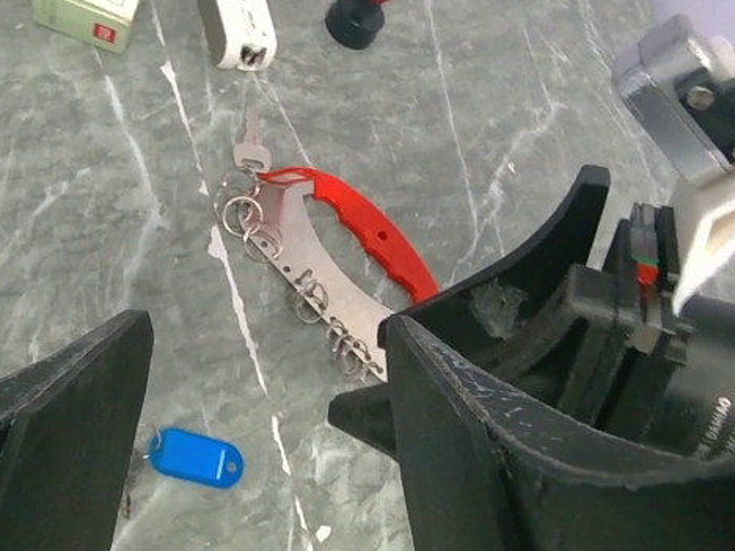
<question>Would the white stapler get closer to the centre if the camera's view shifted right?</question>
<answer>no</answer>
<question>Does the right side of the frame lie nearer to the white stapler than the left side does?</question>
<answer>no</answer>
